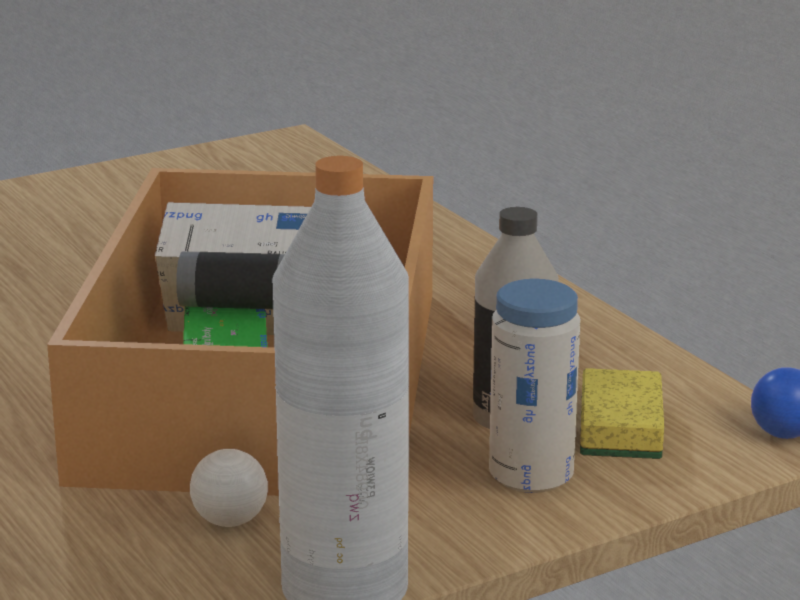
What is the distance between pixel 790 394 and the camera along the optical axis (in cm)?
147.1

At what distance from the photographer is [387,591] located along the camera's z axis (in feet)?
4.18

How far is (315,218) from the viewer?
46.61 inches

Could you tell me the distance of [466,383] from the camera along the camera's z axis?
1.59 meters

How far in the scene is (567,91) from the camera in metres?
4.90

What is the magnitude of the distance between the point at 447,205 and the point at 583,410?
8.787ft

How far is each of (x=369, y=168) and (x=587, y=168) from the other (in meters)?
2.34

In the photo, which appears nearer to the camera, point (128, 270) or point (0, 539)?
point (0, 539)

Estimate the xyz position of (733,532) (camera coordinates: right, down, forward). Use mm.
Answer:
(512, 357, 2883)

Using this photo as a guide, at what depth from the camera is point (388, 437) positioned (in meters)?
1.23

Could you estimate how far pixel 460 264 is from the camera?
72.01 inches

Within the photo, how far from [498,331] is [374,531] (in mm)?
208

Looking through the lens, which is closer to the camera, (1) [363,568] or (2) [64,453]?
(1) [363,568]

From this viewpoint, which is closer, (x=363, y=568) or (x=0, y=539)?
(x=363, y=568)

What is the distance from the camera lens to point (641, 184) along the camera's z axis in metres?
4.27

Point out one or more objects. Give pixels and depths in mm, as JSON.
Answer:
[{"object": "bottle", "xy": [342, 399], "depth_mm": 1201}]

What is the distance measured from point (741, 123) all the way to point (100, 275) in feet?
11.04

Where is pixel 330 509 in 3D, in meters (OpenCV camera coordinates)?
(-0.046, 0.138, 1.234)
